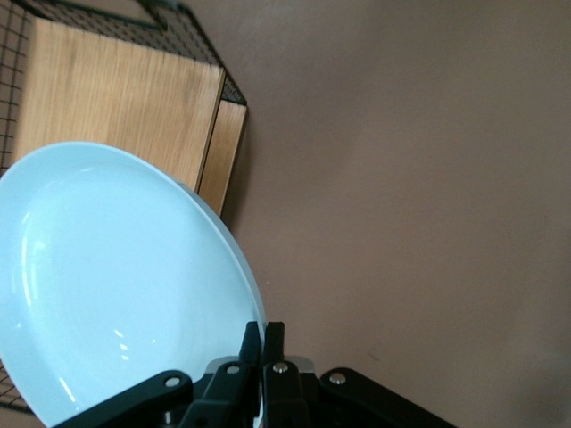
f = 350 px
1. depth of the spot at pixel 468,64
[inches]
~16.4 inches
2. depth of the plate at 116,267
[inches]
~7.4 inches
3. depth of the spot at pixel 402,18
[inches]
~16.2 inches
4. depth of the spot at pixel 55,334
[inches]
~8.0 inches
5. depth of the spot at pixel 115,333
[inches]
~7.7 inches
